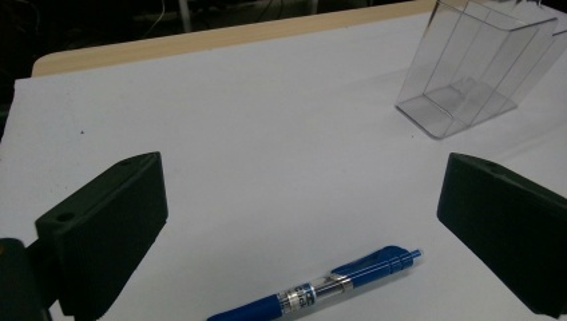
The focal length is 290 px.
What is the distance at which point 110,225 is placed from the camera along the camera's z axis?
0.215ft

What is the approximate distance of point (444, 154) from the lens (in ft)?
0.841

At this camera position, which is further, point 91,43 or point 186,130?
point 91,43

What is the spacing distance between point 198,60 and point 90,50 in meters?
0.168

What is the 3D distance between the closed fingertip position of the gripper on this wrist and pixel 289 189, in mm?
113

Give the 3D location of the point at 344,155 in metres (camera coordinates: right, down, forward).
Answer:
(0.052, -0.004, 0.249)

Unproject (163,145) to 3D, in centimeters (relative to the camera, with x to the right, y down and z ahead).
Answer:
(-10.3, -1.3, 24.8)

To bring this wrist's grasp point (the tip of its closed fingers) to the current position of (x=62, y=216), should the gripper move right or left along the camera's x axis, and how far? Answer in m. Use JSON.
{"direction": "left", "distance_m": 0.055}

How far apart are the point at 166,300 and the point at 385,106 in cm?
25.7

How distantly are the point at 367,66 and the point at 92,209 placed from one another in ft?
1.136

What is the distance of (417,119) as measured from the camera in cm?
27.9

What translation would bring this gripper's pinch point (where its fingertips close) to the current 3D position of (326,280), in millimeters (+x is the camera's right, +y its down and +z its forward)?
(15, 68, 57)

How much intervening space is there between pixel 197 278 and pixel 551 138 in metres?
0.340

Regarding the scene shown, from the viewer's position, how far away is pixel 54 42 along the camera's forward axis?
4.589 feet

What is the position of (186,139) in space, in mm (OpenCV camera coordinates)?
(-85, -18, 253)

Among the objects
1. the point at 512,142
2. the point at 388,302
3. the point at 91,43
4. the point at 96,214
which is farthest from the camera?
the point at 91,43

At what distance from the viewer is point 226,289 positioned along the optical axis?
0.563 ft

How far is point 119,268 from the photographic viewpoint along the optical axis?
6.9cm

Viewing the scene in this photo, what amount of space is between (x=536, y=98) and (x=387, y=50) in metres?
0.176

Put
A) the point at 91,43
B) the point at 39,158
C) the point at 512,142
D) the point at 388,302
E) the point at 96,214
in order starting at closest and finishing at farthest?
the point at 96,214, the point at 388,302, the point at 39,158, the point at 512,142, the point at 91,43

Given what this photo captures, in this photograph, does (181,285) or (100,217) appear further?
(181,285)

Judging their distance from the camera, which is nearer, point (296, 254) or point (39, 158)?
point (296, 254)

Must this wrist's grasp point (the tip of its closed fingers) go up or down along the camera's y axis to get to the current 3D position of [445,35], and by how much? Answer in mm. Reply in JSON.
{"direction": "up", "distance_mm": 99}

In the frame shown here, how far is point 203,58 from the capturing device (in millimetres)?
348

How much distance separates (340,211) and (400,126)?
0.121m

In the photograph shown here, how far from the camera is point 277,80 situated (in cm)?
32.1

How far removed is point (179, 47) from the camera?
39.7cm
